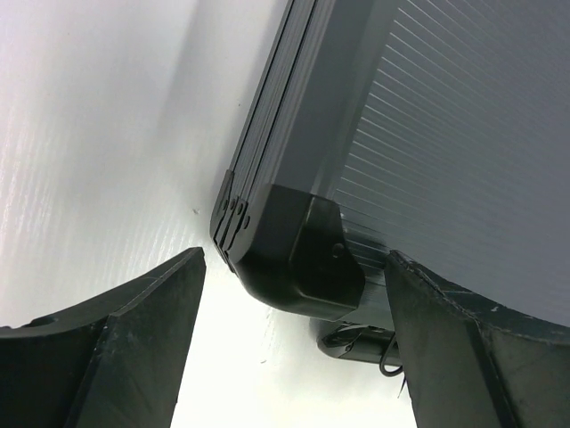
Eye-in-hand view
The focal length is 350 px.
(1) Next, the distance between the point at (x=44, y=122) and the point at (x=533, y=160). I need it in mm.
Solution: I get 248 mm.
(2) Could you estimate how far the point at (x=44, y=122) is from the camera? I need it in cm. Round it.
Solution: Estimated at 17 cm.
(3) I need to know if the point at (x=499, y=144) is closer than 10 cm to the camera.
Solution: no
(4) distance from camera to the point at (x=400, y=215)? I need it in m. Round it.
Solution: Roughly 0.15 m.
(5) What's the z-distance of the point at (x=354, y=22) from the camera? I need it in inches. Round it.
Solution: About 5 in from the camera.
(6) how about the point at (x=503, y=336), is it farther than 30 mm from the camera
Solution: yes
